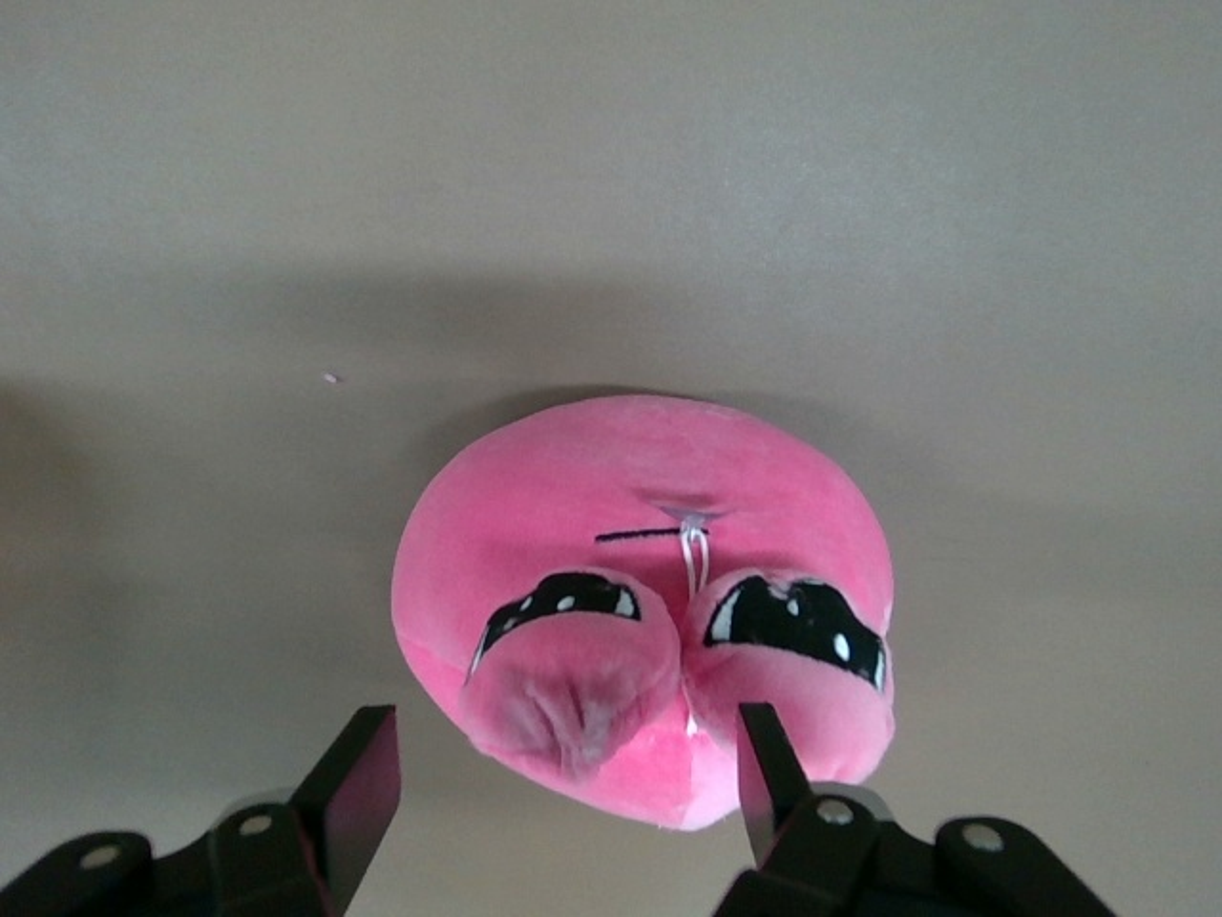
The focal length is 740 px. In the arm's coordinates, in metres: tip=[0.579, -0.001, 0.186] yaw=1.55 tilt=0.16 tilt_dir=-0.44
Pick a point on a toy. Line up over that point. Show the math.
Toy: pixel (625, 568)
Spot straight below the gripper: (568, 722)
Offset right in the picture ≈ 0.011 m
Offset up in the picture ≈ 0.014 m
Picture right, in the arm's axes = (cos(yaw), sin(yaw)) = (cos(1.55), sin(1.55)) = (0.021, 1.000)
Picture up, in the arm's axes = (-sin(yaw), cos(yaw)) = (-1.000, 0.021)
Move = offset right × picture right + offset up × picture up = 0.011 × (0.021, 1.000) + 0.014 × (-1.000, 0.021) = (-0.014, 0.011) m
Target = tip + move = (0.579, -0.001) + (-0.014, 0.011) = (0.565, 0.010) m
Distance to move = √((-0.014)² + 0.011²) = 0.018 m
Lined up before the move (within 0.02 m)? 0.018 < 0.02, so yes
